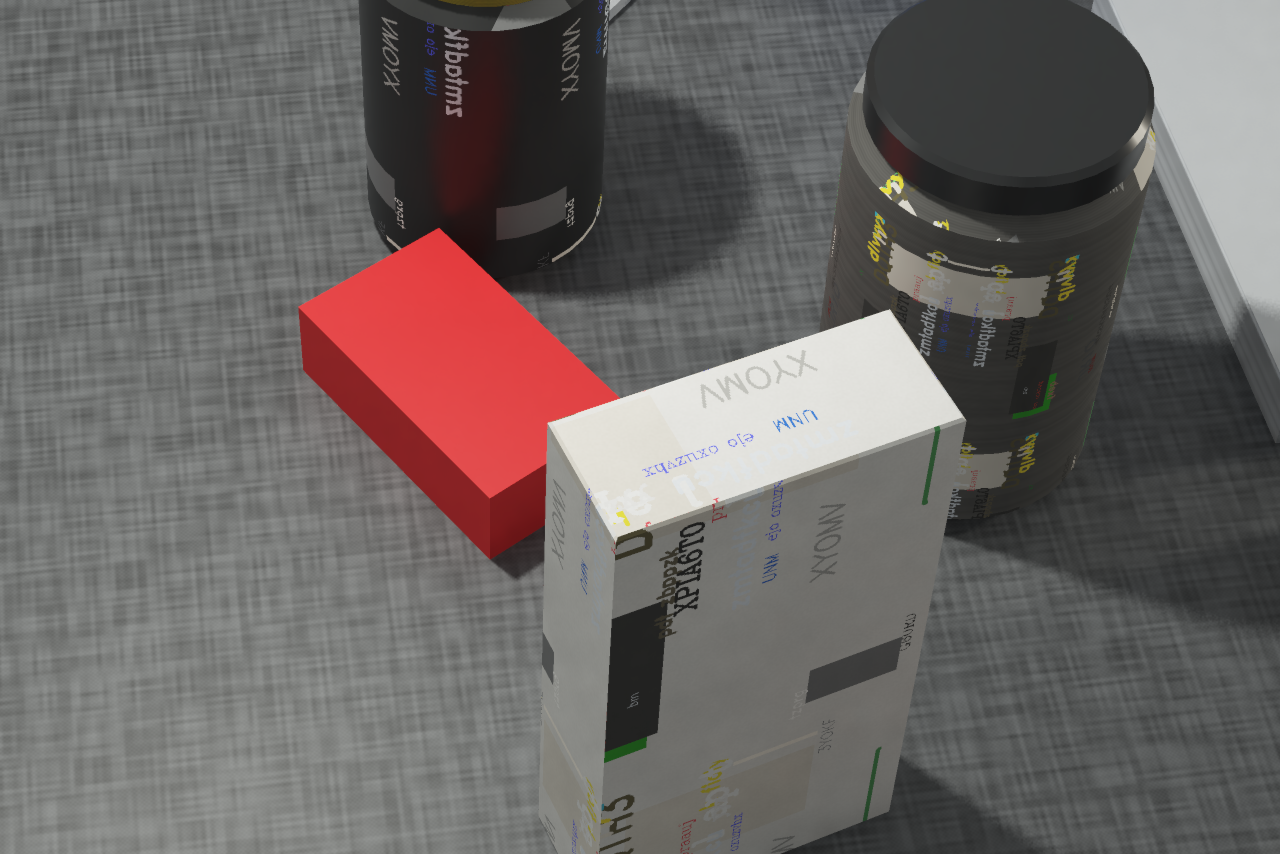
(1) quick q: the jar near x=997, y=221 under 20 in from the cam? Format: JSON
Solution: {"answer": false}
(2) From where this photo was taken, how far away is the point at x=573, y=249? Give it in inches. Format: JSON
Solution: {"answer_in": 37.9}
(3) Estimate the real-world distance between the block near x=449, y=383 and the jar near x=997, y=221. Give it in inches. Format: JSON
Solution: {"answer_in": 7.4}
